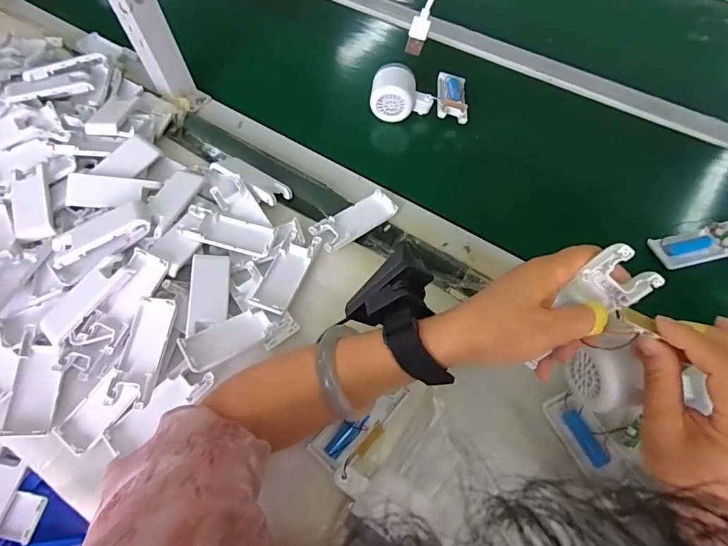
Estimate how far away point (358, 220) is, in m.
0.494
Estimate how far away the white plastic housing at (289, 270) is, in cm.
46.0
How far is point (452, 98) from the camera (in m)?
0.595
